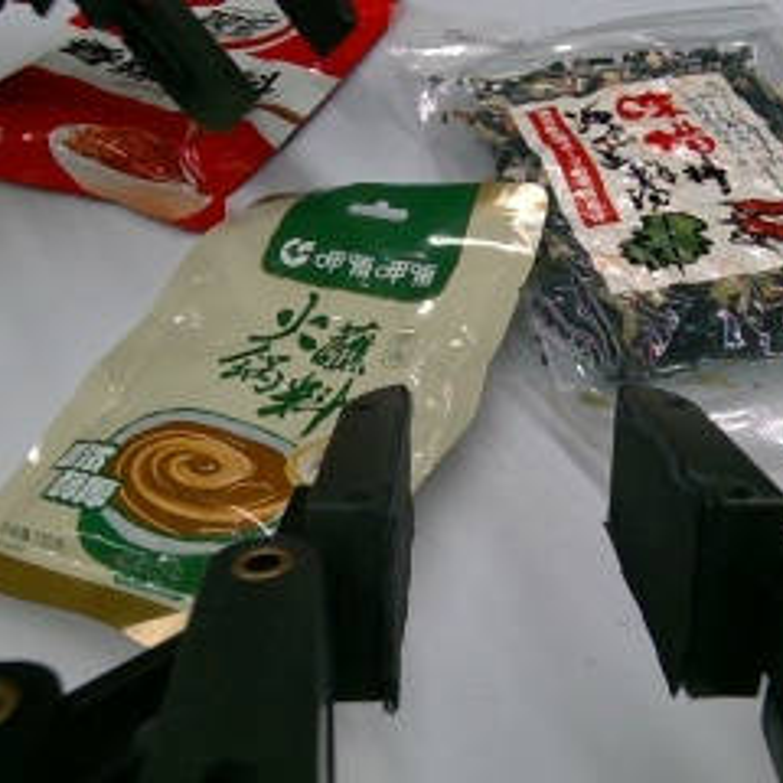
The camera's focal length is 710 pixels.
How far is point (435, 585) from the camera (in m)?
0.195
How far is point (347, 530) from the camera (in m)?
0.074
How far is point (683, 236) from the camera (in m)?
0.249
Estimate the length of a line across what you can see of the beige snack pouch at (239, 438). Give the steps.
Physical span: about 17.9 cm
Edges: (86, 610), (469, 182)
Apparent span = sqrt((469 - 86)^2 + (610 - 182)^2) = 574 px
